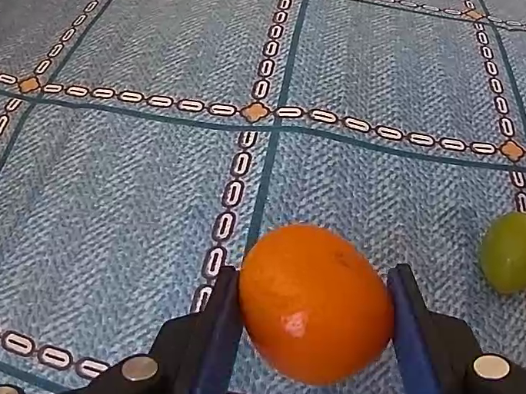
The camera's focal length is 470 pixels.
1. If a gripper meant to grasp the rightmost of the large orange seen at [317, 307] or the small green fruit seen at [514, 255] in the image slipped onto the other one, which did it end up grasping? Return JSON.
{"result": "the large orange"}
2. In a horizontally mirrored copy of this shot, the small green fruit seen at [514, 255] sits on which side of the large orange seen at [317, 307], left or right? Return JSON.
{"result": "left"}
